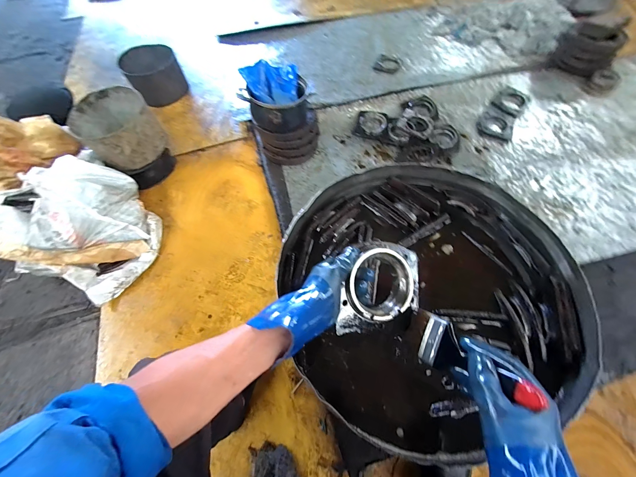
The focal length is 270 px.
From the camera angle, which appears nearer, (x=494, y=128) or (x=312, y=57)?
(x=494, y=128)

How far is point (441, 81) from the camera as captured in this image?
4.567 feet

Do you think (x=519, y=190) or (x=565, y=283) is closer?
(x=565, y=283)

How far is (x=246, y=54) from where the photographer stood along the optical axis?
1699mm

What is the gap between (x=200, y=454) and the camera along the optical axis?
0.385 metres

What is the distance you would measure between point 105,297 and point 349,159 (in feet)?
3.542

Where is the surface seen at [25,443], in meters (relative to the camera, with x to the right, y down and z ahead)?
(-0.220, 0.154, 0.206)

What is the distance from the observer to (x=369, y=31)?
167.5cm

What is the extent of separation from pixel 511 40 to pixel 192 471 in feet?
7.267

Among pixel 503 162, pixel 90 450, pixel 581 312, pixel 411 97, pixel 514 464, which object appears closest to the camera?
pixel 90 450

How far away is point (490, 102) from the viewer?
1.329 m

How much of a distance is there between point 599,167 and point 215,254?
1.609 m

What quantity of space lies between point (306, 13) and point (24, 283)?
6.941 feet

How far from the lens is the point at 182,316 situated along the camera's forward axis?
3.092 feet

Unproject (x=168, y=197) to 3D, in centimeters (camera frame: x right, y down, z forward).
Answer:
(-64.7, -17.5, 117.9)

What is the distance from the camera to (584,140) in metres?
1.181

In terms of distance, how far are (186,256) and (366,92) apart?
3.834 feet

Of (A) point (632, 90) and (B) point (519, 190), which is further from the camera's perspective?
(A) point (632, 90)

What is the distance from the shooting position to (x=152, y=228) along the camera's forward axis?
1074mm

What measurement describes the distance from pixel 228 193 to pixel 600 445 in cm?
145.3

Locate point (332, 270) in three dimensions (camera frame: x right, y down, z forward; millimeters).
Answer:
(22, 49, 412)

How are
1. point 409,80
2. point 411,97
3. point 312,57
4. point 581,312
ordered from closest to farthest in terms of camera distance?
1. point 581,312
2. point 411,97
3. point 409,80
4. point 312,57

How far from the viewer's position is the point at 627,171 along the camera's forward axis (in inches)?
44.16
